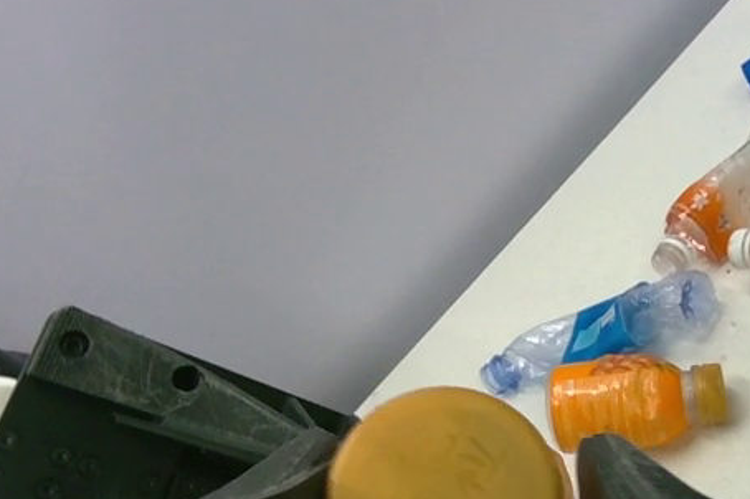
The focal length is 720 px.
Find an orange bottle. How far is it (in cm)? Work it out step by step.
Pixel: (628, 395)
Endpoints: (551, 406), (725, 396)
Size in pixels = sqrt((725 - 551)^2 + (406 - 396)^2) = 174 px
True size ≈ 11.6 cm
Depth = focal length * true size / size in pixels = 720 * 11.6 / 174 = 48.0 cm
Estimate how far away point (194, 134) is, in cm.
60.9
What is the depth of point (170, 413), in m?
0.204
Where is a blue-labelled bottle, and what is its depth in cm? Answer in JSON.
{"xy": [663, 309], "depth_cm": 52.5}
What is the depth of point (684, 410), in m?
0.475
